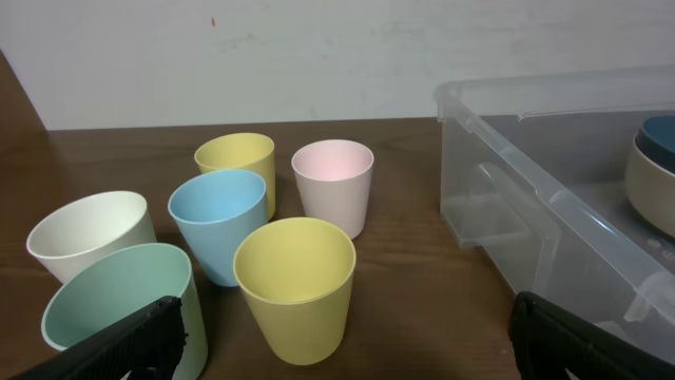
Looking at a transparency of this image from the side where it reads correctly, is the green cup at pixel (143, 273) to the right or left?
Left.

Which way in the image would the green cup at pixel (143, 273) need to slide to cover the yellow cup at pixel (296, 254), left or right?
Right.

